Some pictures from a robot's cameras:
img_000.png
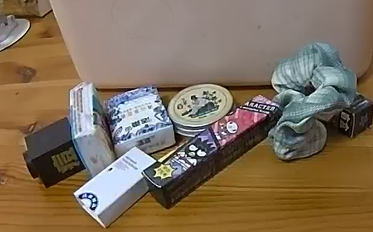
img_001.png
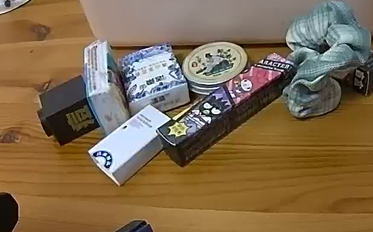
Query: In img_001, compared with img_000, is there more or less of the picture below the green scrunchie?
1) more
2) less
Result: 1
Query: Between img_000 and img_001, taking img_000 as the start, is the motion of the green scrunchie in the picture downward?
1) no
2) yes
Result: 1
